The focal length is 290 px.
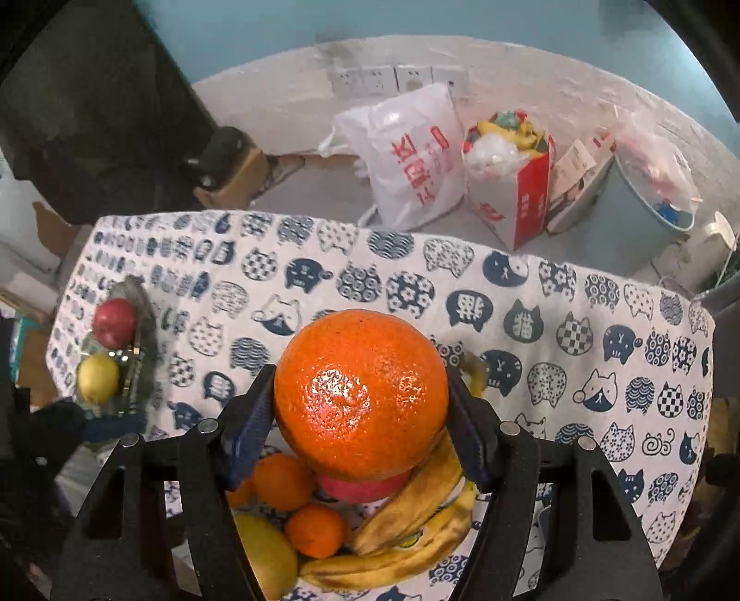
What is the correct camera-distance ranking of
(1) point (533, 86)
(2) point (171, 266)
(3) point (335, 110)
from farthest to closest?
(3) point (335, 110) → (1) point (533, 86) → (2) point (171, 266)

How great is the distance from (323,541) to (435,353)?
16.9cm

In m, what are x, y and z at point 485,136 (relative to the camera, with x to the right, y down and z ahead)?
(0.240, -0.306, 0.433)

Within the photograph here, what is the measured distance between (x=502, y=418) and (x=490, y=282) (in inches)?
4.34

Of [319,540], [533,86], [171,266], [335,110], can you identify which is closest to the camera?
[319,540]

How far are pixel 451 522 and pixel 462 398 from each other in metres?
0.135

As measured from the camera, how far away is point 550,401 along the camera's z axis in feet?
0.597

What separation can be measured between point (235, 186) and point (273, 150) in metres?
0.198

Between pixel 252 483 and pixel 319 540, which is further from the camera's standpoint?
pixel 252 483

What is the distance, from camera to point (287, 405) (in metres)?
0.089

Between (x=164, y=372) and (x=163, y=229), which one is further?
(x=163, y=229)

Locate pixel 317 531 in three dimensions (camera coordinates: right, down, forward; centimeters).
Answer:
(-2.9, 16.6, 15.2)

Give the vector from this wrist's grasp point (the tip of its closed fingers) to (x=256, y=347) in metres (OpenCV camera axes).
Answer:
(-0.095, 0.008, 0.122)

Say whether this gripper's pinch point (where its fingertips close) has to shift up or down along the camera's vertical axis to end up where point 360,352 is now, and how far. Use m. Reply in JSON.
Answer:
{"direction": "up", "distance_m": 0.020}

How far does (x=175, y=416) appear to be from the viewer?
23.0 centimetres

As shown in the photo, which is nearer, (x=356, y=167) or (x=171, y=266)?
(x=171, y=266)

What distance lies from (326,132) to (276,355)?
73.8 cm

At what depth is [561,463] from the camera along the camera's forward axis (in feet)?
0.184

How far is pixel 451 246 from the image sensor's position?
0.748ft

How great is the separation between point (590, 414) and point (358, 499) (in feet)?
0.654

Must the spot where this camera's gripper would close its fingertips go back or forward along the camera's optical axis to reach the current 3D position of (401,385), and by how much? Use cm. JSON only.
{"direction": "back", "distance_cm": 4.5}

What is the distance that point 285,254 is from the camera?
10.83 inches

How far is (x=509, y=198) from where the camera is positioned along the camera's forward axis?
1.489ft

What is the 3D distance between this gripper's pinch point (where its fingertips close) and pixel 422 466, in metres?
0.091

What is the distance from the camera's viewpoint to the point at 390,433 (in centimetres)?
7.9

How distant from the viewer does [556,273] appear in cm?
19.4

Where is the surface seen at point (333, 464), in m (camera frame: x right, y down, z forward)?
(-0.008, 0.053, 0.080)
